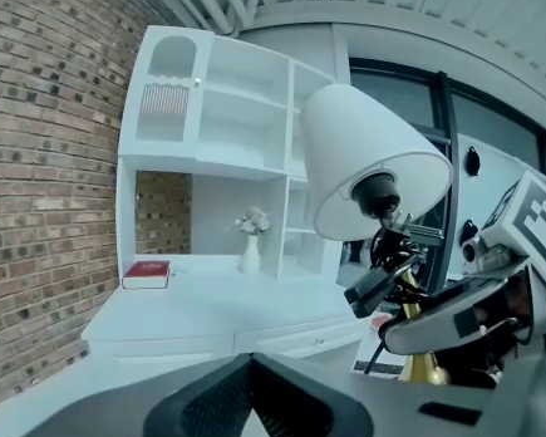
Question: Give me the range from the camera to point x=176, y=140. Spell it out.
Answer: sixty-six centimetres

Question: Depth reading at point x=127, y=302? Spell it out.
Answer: forty-six centimetres

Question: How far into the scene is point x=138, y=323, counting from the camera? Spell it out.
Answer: thirty-seven centimetres

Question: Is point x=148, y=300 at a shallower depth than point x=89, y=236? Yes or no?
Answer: yes

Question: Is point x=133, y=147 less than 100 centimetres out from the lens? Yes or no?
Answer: yes

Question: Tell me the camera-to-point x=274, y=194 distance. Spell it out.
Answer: ninety-eight centimetres

